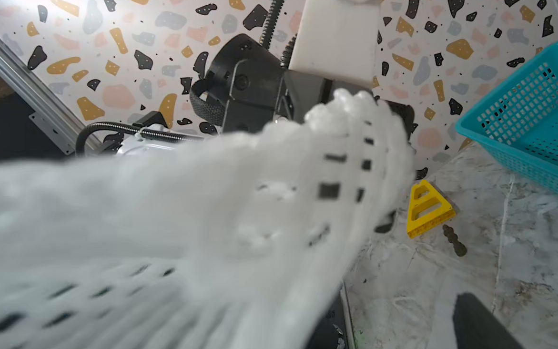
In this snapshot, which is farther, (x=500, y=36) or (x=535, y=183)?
(x=500, y=36)

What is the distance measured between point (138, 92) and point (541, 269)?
784 mm

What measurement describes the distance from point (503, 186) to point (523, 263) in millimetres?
154

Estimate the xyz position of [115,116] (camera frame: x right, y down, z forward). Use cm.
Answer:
(-34.2, -12.4, 76.3)

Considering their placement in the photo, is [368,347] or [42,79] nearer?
[368,347]

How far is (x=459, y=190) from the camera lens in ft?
1.89

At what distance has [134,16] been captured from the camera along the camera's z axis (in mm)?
694

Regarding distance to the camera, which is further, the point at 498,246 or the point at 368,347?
the point at 368,347

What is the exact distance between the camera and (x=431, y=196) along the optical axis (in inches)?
23.56

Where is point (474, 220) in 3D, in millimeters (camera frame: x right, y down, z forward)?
(330, 73, 502)

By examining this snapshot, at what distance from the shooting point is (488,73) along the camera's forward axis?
65.4 cm

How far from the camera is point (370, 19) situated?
0.15 metres

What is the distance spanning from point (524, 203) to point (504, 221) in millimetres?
42

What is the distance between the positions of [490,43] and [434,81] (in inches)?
5.91

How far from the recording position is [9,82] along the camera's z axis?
736mm

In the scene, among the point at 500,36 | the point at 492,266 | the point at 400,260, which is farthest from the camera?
the point at 500,36

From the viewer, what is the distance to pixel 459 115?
0.70m

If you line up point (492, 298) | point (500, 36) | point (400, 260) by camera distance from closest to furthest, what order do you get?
point (492, 298) → point (400, 260) → point (500, 36)

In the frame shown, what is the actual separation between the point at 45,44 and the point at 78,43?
59 mm

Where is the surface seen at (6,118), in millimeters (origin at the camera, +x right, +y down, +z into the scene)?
(-595, -127, 839)

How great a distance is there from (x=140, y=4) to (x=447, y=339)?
776 mm

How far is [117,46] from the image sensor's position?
2.348 feet

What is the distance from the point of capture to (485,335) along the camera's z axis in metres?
0.07
